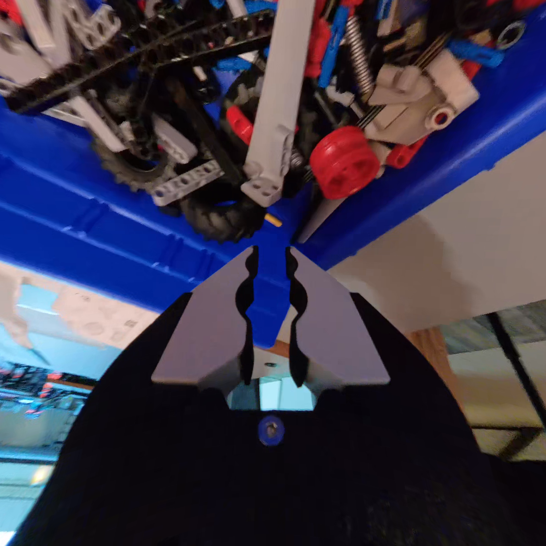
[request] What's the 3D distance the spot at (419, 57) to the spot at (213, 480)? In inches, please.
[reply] 6.2 inches
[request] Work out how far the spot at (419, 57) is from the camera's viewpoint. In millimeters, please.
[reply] 95 millimeters
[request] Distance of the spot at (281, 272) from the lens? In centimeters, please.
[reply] 18.7 centimeters
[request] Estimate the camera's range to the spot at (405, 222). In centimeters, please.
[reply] 18.5 centimeters
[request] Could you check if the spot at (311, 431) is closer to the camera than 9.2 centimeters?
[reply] yes
